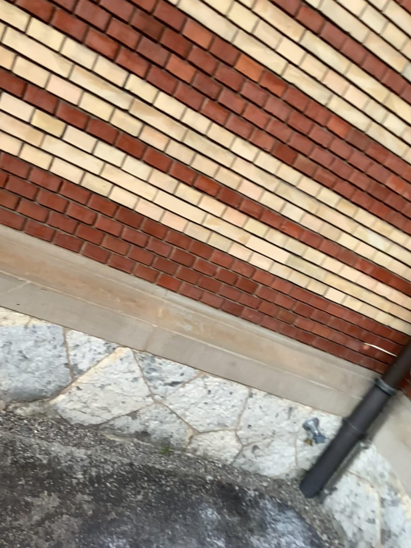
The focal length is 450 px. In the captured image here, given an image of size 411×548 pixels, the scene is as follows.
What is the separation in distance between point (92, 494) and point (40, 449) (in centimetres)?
31

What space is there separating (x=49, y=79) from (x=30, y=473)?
160 centimetres

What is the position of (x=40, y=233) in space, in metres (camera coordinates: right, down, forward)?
(-0.71, -0.15, 1.94)

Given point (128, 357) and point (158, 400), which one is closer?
point (128, 357)

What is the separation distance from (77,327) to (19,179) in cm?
69

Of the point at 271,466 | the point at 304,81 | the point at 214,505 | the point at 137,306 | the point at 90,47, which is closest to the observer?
the point at 90,47

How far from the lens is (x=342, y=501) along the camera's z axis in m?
2.56

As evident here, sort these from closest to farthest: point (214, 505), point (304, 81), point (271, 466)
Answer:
point (304, 81) → point (214, 505) → point (271, 466)

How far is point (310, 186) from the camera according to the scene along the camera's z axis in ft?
7.05

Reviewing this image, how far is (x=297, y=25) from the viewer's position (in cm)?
183

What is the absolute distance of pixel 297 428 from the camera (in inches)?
104

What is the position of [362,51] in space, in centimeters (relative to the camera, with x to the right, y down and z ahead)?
(67, -93, 194)

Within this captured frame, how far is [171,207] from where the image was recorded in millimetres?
2025

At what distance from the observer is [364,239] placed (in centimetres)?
234

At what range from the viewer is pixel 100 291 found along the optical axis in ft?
6.74

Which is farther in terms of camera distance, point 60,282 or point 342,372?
point 342,372

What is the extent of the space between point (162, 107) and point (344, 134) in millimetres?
855

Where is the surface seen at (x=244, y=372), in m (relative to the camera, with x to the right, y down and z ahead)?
(0.21, 0.55, 2.39)

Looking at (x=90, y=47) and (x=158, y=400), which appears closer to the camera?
(x=90, y=47)

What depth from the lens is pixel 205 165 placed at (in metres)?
1.98

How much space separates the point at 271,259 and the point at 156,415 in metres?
1.02

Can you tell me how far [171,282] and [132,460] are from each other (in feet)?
3.00

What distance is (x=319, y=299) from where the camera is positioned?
244 centimetres
